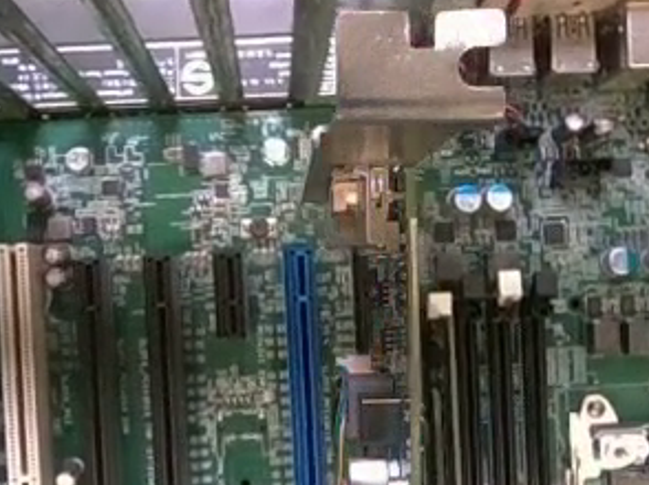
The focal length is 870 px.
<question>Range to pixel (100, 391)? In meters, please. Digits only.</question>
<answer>0.249</answer>
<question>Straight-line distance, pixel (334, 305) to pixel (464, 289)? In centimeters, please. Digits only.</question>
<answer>3.9</answer>
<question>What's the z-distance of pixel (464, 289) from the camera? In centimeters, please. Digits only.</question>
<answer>25.6</answer>
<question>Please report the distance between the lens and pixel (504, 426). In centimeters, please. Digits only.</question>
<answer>25.6</answer>
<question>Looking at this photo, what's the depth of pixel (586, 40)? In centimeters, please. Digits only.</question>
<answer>25.3</answer>
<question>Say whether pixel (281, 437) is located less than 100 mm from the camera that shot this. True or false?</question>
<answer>false</answer>
